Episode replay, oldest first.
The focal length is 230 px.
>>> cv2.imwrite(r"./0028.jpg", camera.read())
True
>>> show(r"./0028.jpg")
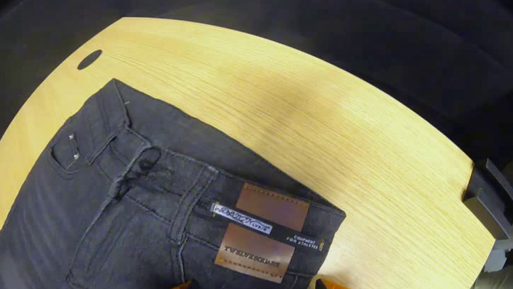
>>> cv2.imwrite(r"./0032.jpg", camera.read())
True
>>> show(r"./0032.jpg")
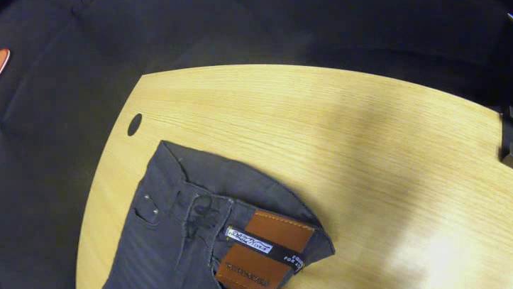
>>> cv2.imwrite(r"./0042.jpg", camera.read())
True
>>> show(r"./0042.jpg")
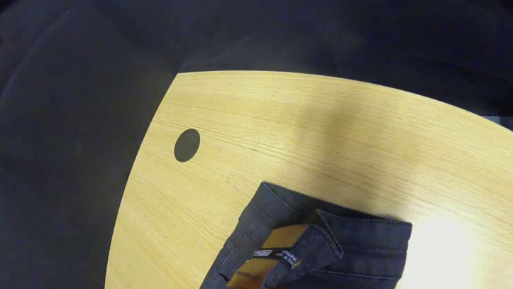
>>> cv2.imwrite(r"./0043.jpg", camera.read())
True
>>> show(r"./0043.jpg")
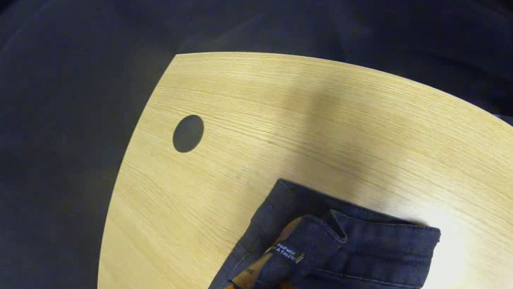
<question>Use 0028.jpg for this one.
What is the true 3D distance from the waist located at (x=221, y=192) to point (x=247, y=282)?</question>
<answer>approximately 0.074 m</answer>
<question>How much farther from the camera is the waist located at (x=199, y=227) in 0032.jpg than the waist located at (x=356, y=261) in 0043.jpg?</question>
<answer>0.067 m</answer>
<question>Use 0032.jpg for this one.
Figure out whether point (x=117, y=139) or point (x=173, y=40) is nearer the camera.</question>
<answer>point (x=117, y=139)</answer>
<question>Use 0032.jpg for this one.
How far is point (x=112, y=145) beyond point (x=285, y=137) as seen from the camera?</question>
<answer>approximately 0.246 m</answer>
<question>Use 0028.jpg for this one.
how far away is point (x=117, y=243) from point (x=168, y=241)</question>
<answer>approximately 0.048 m</answer>
